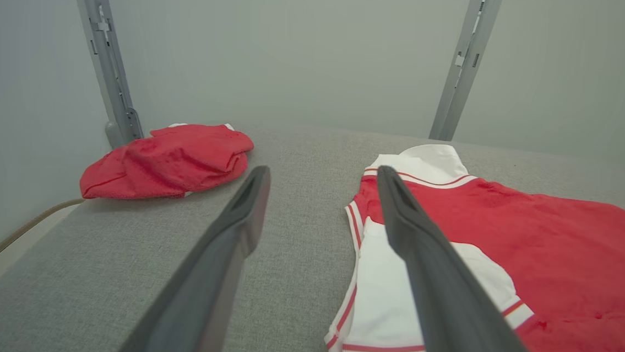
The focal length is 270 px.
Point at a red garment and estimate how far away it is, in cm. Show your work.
Location: (185, 160)
Opposite edges: (93, 164), (246, 158)
Span in the image = √((246 − 93)² + (164 − 158)²) = 153 px
Real span ≈ 18.5 cm
Depth = focal length × real span ÷ span in the image = 270 × 18.5 ÷ 153 = 32.6 cm
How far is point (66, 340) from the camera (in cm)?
19.1
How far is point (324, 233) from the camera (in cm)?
28.3
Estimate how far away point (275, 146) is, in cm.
43.7
